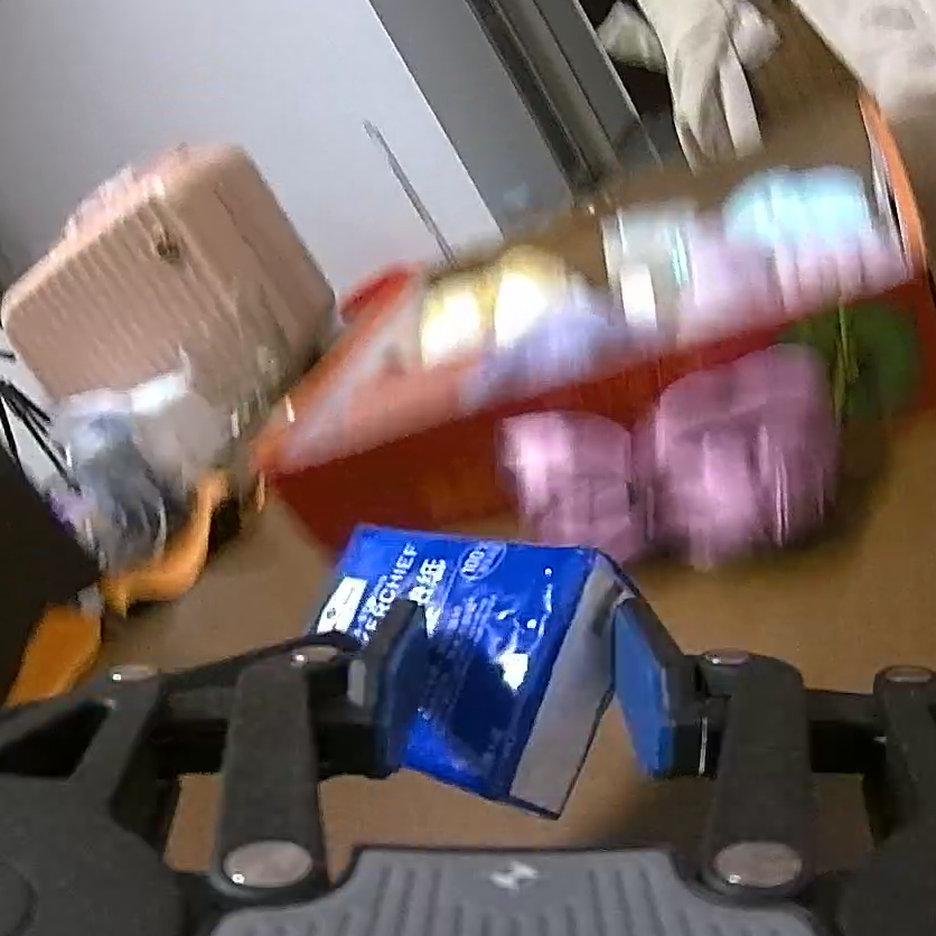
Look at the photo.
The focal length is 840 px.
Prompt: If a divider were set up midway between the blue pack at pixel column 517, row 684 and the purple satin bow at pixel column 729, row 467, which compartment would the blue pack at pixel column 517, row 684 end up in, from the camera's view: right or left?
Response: Left

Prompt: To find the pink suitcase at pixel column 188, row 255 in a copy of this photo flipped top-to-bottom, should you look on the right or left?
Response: Left

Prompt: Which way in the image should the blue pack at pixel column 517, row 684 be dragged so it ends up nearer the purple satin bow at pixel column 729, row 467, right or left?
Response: Right

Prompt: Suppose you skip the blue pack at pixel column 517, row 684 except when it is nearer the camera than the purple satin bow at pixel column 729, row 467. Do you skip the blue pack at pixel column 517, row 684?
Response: No

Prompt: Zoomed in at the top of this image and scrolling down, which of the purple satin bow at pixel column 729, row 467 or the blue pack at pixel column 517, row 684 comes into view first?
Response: The purple satin bow

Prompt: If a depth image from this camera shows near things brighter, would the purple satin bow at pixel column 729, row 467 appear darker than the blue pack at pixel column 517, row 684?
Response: Yes

